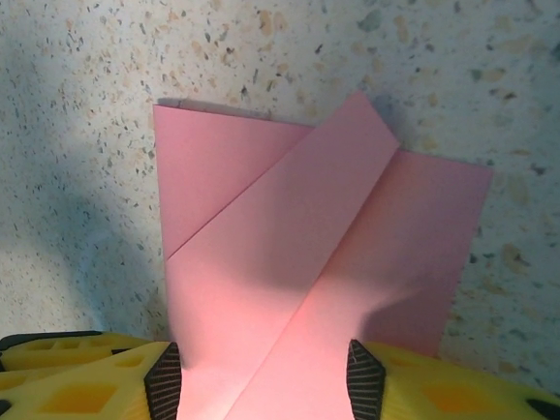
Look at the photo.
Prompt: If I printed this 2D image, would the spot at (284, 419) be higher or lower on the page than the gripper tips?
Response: Lower.

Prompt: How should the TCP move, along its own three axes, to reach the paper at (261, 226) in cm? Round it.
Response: Left 0 cm, up 2 cm, forward 3 cm.

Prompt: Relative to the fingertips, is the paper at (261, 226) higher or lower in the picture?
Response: Higher.

